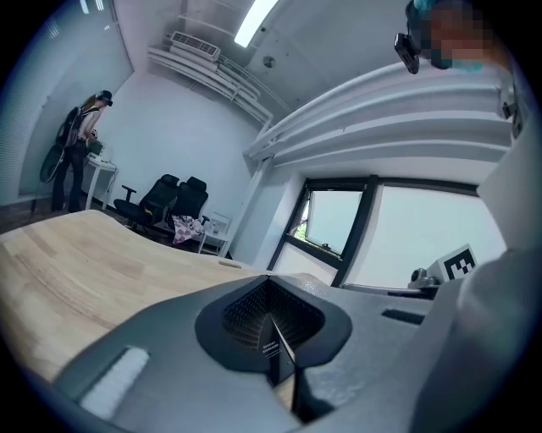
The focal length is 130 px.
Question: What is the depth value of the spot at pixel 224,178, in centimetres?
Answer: About 230 cm.

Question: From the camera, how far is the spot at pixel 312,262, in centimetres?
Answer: About 134 cm.

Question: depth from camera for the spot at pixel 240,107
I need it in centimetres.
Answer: About 216 cm.

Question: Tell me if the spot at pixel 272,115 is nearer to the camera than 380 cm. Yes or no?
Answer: Yes.

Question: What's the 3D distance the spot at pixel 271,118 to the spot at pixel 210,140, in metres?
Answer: About 1.20 m.

